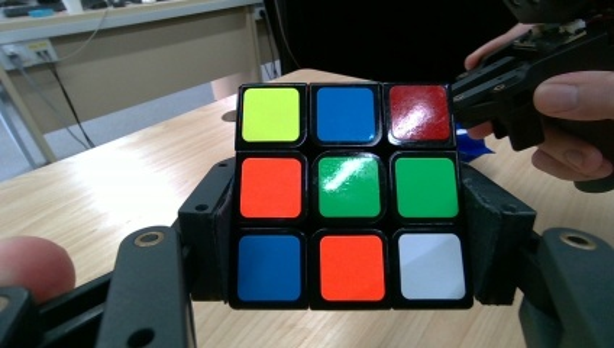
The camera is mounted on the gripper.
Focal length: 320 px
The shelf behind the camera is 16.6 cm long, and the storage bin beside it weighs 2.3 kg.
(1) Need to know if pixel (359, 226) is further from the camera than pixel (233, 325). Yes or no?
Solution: No
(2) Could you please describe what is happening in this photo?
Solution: A black gripper is holding a puzzle cube with a mix of coloured squares on its near face, above a light wooden tabletop. At the right, a person's hand is holding a dark device, and a round, pinkish object is partly visible at the left edge.
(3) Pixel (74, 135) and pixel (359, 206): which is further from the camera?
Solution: When pixel (74, 135) and pixel (359, 206) are compared by camera distance, the farther is pixel (74, 135).
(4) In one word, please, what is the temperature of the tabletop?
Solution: Unknown
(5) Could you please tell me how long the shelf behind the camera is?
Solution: It is 16.6 cm long.
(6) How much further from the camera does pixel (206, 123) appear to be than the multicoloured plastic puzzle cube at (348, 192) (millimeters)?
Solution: Compared with the multicoloured plastic puzzle cube at (348, 192), pixel (206, 123) is farther from the lens by 392 millimeters.
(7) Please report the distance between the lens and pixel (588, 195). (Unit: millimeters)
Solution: Along the camera's viewing axis, pixel (588, 195) is 290 millimeters out.
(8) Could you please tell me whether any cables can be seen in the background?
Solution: Yes, there are cables in the background.
